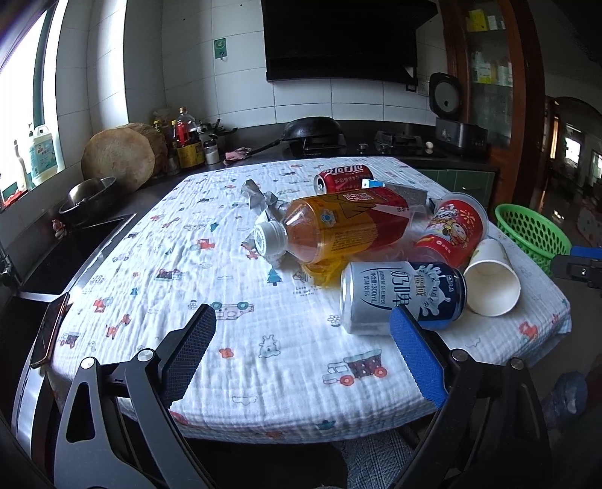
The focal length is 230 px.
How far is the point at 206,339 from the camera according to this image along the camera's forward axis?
0.099 meters

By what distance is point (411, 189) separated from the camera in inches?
14.76

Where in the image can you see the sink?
(75, 248)

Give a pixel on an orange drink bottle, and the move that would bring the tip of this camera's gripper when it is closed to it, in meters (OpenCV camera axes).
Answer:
(338,225), offset (0.034, -0.052, 0.088)

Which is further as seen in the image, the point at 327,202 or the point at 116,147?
the point at 116,147

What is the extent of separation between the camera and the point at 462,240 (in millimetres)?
234

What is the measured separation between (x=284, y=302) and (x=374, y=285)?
0.381 feet

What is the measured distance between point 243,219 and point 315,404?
1.175 ft

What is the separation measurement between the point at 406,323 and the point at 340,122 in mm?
1393

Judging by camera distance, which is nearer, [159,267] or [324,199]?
[324,199]

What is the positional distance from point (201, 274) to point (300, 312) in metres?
0.157

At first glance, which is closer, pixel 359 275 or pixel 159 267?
pixel 359 275

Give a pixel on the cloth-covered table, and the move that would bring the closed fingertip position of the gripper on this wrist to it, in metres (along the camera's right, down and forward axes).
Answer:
[233,338], offset (-0.071, 0.064, 0.087)

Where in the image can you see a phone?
(51, 331)

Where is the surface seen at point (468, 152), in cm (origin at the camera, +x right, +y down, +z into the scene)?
(91.0, -50.1, 96.7)

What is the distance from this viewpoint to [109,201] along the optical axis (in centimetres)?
64.2

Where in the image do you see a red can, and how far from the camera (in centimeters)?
[344, 176], 43.9 centimeters

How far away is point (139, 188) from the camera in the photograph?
0.802 m

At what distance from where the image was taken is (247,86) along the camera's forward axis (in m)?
1.091

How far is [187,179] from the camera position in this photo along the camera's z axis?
763 mm

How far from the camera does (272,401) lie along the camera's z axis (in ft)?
0.528

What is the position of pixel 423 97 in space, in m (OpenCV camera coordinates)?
(0.800, -0.969, 1.164)

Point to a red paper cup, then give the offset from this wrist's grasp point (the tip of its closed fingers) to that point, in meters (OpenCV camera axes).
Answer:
(451, 229), offset (0.180, -0.051, 0.109)
